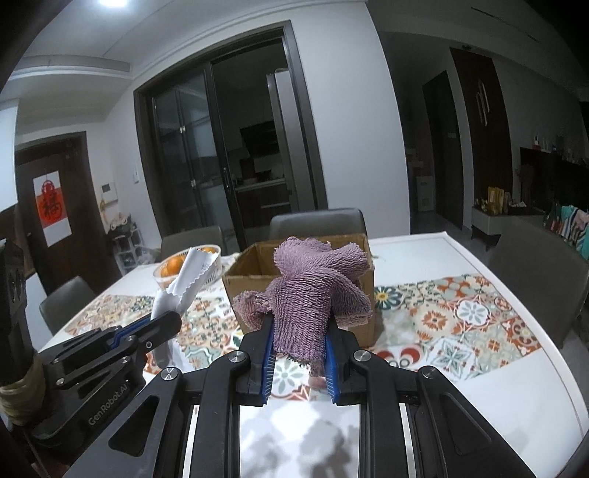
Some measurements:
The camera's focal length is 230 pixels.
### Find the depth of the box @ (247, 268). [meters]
0.433 meters

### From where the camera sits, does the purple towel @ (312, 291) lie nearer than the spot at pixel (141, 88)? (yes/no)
Yes

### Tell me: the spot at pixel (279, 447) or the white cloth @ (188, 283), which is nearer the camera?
The white cloth @ (188, 283)

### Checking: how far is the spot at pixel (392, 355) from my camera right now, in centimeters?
31.9 centimeters

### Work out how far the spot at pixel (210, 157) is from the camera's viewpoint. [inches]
65.1 inches

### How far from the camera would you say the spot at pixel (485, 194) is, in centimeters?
187.8 centimeters

